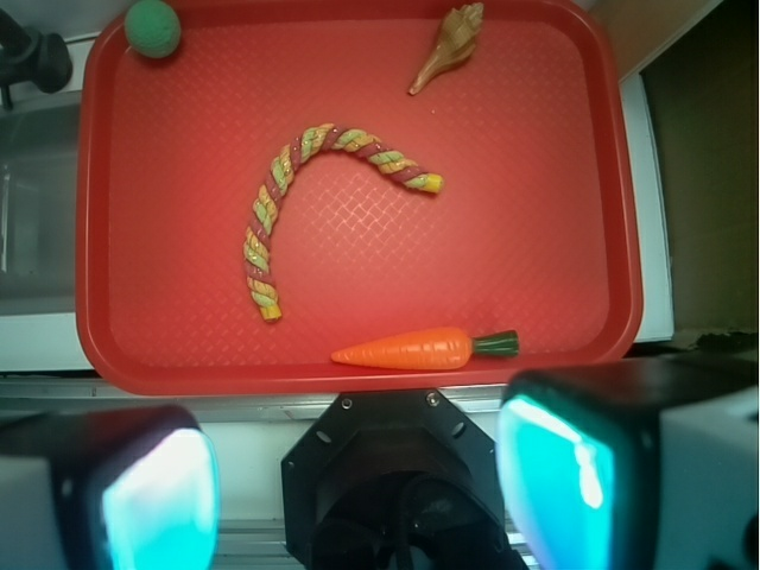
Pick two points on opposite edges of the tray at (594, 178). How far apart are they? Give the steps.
Physical span ≈ 41.1 cm
Opposite edges: (78, 197), (631, 197)
Apparent span = 631 − 78 = 553 px
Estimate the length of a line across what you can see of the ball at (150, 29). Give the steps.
Physical span ≈ 4.2 cm
Opposite edges: (125, 29), (181, 29)
Apparent span = 181 − 125 = 56 px
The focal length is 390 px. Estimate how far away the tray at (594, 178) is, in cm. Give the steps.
Distance from the camera = focal length × physical span / apparent span = 390 × 41.1 / 553 = 29.0 cm
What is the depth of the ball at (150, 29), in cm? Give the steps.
Distance from the camera = focal length × physical span / apparent span = 390 × 4.2 / 56 = 29.2 cm
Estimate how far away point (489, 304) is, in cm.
28.8
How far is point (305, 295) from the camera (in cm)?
28.8
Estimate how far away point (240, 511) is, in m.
0.281
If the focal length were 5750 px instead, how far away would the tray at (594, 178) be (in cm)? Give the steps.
Distance from the camera = focal length × physical span / apparent span = 5750 × 41.1 / 553 = 427.4 cm
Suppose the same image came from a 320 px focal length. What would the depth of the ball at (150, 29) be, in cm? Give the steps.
Distance from the camera = focal length × physical span / apparent span = 320 × 4.2 / 56 = 24.0 cm
